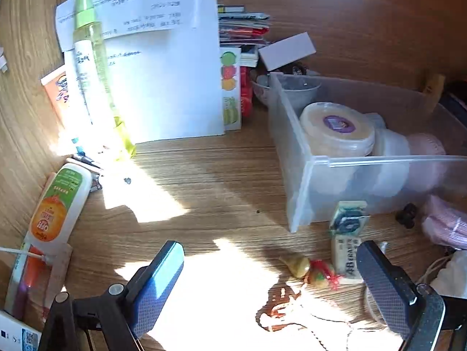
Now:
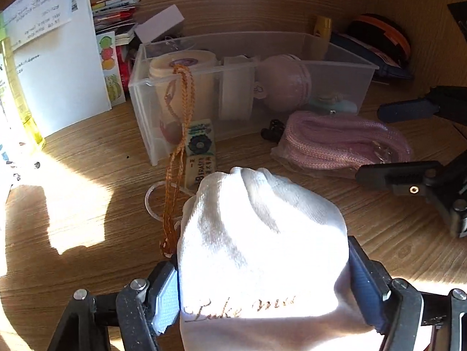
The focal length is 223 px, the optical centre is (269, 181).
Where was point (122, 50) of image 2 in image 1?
[246, 72]
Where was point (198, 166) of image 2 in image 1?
[347, 250]
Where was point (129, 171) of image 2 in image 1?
[263, 232]
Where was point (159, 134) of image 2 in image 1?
[309, 205]
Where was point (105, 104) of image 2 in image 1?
[218, 128]
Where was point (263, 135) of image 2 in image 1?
[400, 220]
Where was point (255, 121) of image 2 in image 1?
[394, 203]
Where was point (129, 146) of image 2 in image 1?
[257, 196]
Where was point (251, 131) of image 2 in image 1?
[387, 210]
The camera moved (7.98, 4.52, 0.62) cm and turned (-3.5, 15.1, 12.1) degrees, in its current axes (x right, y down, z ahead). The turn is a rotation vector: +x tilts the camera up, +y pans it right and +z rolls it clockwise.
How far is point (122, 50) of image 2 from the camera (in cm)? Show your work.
Match in image 1: (246, 72)
Lens distortion: too large to triangulate
Estimated depth ≈ 21.1 cm
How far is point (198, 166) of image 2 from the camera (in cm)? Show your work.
Match in image 1: (347, 250)
Lens distortion: too large to triangulate
Estimated depth ≈ 16.7 cm
